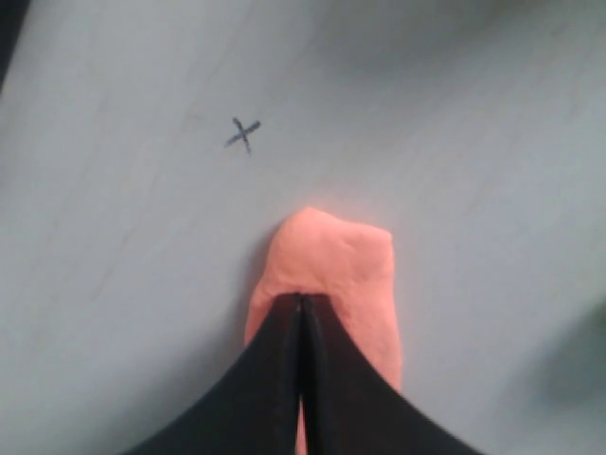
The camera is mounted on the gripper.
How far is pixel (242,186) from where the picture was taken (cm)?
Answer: 11.1 centimetres
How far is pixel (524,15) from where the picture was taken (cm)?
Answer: 10.6 centimetres
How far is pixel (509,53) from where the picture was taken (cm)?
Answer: 10.8 centimetres
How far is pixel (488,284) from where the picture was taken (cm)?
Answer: 12.5 centimetres
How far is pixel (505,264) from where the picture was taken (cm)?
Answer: 12.4 centimetres
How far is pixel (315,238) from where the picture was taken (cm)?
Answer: 11.0 centimetres
